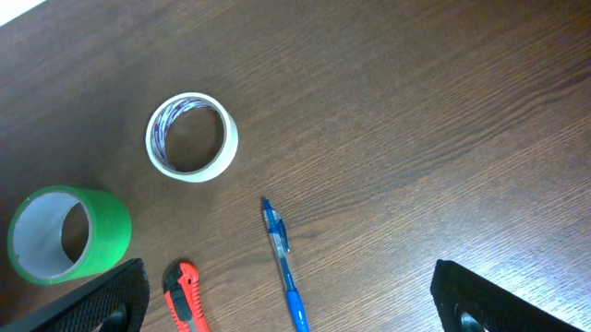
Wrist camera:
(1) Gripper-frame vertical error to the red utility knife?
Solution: 15.3 cm down
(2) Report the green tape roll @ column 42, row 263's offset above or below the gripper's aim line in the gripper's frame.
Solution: 13.3 cm down
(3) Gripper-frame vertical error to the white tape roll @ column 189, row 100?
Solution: 0.2 cm up
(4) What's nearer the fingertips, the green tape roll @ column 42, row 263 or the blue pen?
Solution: The blue pen
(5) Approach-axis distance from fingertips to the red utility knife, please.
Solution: 14.3 cm
